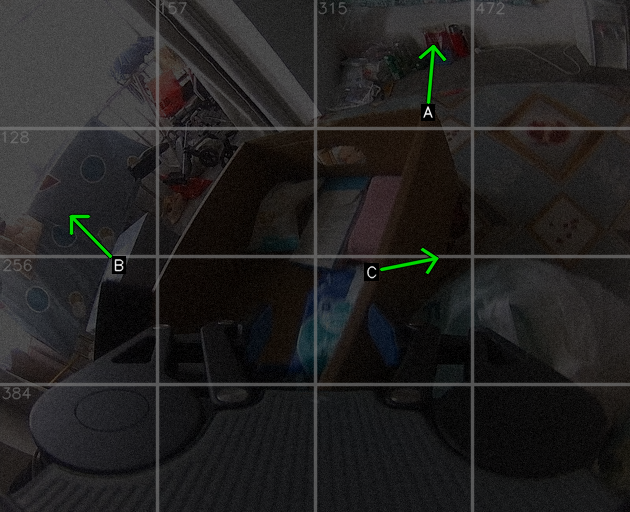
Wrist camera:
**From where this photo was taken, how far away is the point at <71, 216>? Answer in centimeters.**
173.2 cm

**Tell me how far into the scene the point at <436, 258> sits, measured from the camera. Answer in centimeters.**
28.3 cm

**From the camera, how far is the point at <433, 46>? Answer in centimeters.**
139.7 cm

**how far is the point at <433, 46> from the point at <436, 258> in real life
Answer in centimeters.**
174.8 cm

